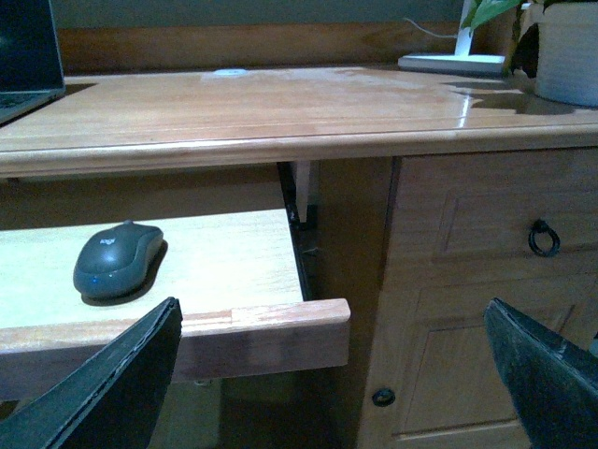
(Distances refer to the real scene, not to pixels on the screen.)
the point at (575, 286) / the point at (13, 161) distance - 71.6 cm
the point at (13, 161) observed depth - 34.3 cm
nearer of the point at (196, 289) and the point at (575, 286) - the point at (196, 289)
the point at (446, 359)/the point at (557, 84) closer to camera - the point at (557, 84)
